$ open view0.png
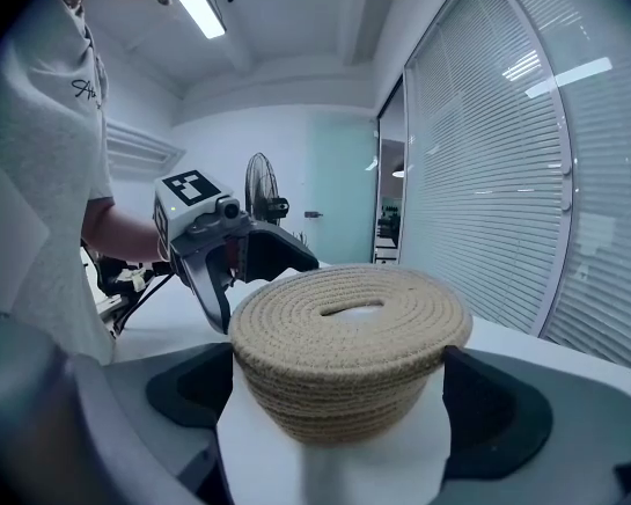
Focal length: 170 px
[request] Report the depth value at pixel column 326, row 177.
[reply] The distance from the camera to pixel column 326, row 177 is 2.120 m.
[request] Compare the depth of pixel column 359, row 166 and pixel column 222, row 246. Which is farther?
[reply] Between pixel column 359, row 166 and pixel column 222, row 246, the more distant from the lens is pixel column 359, row 166.
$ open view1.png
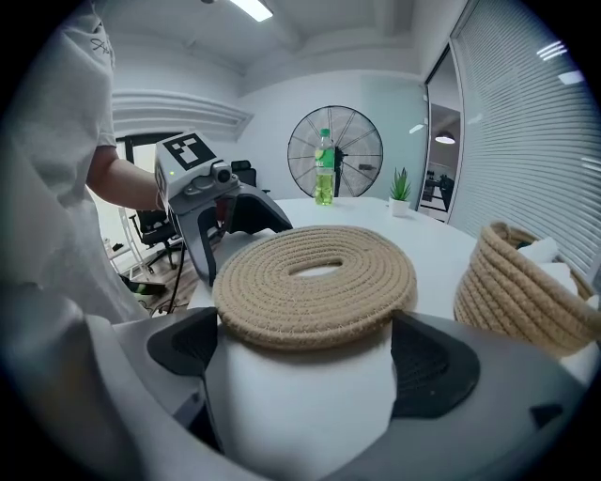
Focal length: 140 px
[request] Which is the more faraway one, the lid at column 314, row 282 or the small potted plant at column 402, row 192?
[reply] Between the lid at column 314, row 282 and the small potted plant at column 402, row 192, the more distant from the lens is the small potted plant.
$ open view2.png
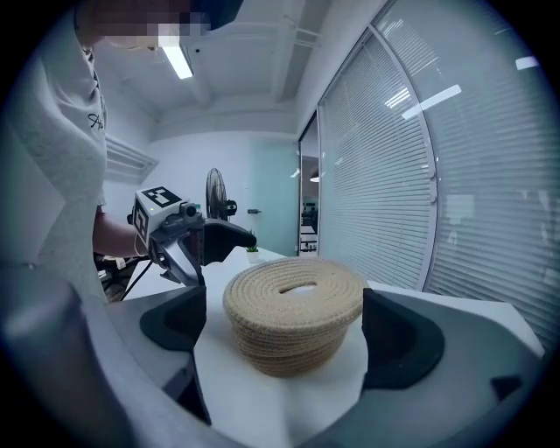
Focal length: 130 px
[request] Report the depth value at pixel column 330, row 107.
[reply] The depth of pixel column 330, row 107 is 1.053 m.
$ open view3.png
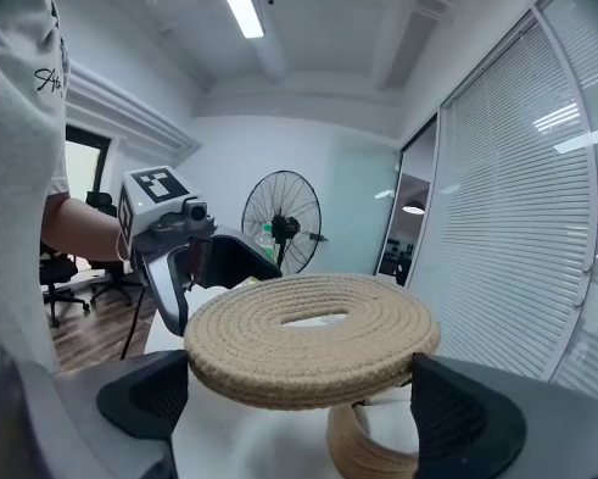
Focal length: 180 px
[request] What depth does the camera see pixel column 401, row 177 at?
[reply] Looking through the camera, pixel column 401, row 177 is about 2.094 m away.
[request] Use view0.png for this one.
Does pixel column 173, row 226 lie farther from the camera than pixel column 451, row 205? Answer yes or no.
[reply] no
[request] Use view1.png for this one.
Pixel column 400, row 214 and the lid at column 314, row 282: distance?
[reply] The 3D distance between pixel column 400, row 214 and the lid at column 314, row 282 comes to 0.375 m.
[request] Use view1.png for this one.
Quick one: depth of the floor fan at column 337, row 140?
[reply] Measured from the camera, the floor fan at column 337, row 140 is 0.967 m away.
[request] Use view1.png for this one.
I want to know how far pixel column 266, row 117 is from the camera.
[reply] In camera coordinates, pixel column 266, row 117 has a depth of 1.946 m.
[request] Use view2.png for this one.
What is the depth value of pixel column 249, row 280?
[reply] The distance between the lens and pixel column 249, row 280 is 0.178 m.
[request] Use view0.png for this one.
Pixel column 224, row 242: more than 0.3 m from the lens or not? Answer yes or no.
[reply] no
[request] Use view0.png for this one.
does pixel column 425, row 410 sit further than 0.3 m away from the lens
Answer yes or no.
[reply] no
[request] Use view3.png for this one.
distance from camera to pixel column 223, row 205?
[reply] Pixel column 223, row 205 sits 2.416 m from the camera.
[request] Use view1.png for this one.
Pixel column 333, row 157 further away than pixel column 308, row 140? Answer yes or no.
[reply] no
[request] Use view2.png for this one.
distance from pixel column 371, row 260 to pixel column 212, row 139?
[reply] Straight-line distance, pixel column 371, row 260 to pixel column 212, row 139: 2.855 m.
